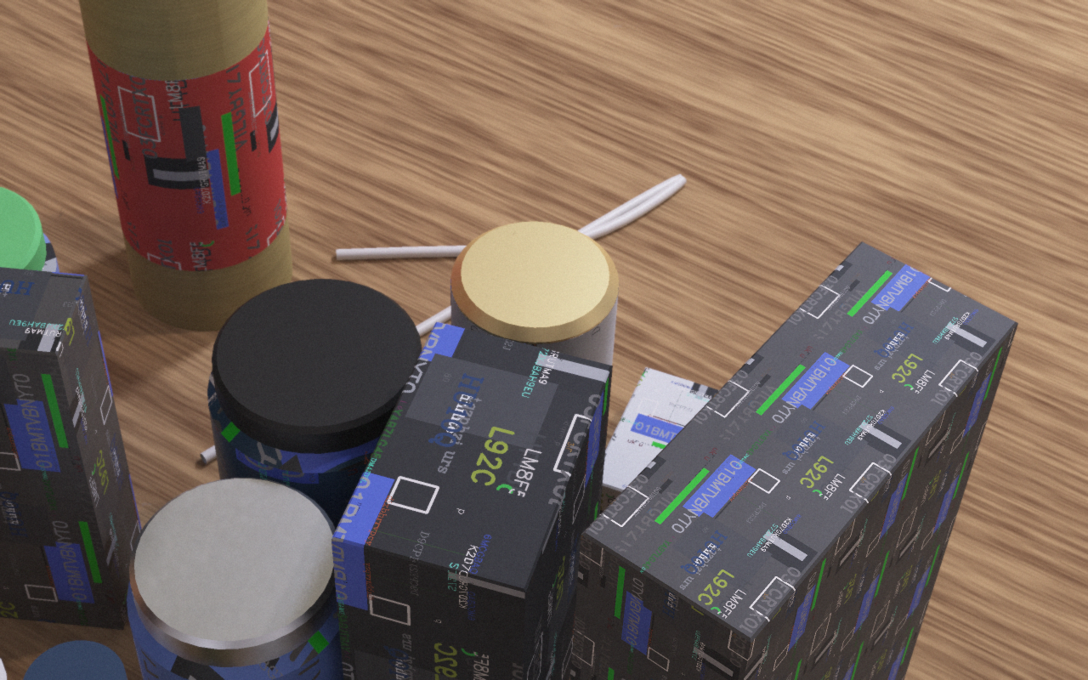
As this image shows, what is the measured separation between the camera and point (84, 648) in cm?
55.2

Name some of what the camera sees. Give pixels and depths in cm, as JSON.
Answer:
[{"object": "jar", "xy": [235, 586], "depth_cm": 64.0}]

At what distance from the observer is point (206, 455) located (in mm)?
812

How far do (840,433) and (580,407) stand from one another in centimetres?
11.3

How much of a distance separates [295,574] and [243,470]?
0.06 meters

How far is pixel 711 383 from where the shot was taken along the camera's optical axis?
0.86 metres

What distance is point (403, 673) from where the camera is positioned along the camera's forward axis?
643 mm

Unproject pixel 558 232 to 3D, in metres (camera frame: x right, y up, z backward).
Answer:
(0.006, 0.043, -0.745)

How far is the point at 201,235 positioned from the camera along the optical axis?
2.698 feet

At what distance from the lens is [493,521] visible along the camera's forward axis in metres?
0.60

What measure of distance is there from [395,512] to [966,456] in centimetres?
19.1

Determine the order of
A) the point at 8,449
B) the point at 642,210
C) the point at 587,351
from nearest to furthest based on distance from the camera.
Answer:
the point at 8,449
the point at 587,351
the point at 642,210

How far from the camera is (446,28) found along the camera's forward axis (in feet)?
3.36

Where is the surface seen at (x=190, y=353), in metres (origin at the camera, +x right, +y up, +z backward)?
(-0.162, -0.006, -0.858)

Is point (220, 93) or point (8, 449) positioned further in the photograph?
point (220, 93)

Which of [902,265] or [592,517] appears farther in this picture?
[592,517]

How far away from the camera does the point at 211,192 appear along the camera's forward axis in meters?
0.81

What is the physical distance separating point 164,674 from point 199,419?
0.20 metres
